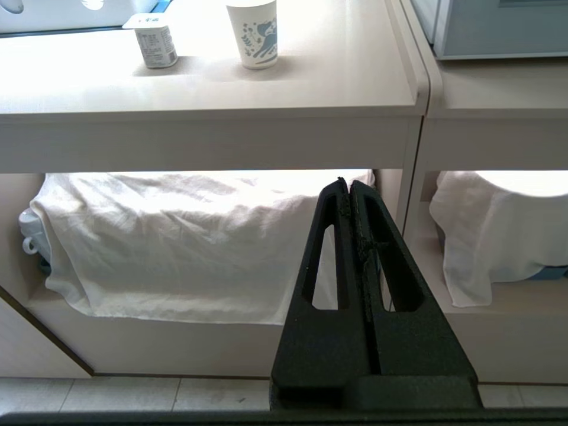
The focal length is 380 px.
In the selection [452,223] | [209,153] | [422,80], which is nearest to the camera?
[422,80]

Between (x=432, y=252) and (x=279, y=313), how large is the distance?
15.31 inches

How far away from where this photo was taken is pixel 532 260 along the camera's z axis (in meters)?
0.759

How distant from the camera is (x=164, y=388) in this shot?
1153 mm

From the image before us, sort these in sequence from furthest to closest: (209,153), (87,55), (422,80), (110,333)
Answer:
(110,333)
(87,55)
(209,153)
(422,80)

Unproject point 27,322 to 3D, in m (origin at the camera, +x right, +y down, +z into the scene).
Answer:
(-0.587, 0.251, 0.933)

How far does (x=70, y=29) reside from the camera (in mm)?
734

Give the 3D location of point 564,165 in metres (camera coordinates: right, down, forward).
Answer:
(0.377, -0.064, 0.486)

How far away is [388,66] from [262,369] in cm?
85.4

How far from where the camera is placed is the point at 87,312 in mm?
894

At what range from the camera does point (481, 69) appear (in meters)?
0.503

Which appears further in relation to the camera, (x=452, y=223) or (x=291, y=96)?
(x=452, y=223)

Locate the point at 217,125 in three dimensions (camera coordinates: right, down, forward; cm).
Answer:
(-8.4, -11.1, 50.1)

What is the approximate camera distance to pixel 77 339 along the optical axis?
102.2 centimetres

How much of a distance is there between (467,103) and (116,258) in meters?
0.778

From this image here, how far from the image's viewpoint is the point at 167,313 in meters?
0.874

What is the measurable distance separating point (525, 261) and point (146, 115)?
75.7 cm

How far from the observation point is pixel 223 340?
3.101ft

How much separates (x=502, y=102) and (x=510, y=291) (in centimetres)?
52.5

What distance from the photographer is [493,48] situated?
19.25 inches

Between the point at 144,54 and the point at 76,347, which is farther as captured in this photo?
the point at 76,347

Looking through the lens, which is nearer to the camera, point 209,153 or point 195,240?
point 209,153

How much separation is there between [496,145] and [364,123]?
174mm
